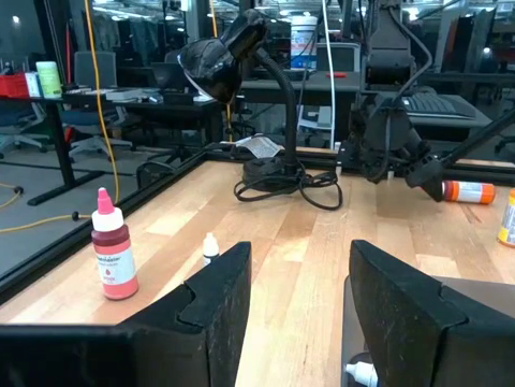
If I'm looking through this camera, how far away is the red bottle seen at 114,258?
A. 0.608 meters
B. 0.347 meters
B
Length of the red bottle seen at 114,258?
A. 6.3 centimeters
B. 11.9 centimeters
B
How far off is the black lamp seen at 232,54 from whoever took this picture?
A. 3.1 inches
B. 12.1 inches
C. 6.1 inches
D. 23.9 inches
D
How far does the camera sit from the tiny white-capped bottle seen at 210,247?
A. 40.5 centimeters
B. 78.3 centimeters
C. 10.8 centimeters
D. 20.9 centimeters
A
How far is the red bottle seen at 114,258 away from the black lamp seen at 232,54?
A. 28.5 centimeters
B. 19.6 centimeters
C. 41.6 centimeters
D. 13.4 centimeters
C
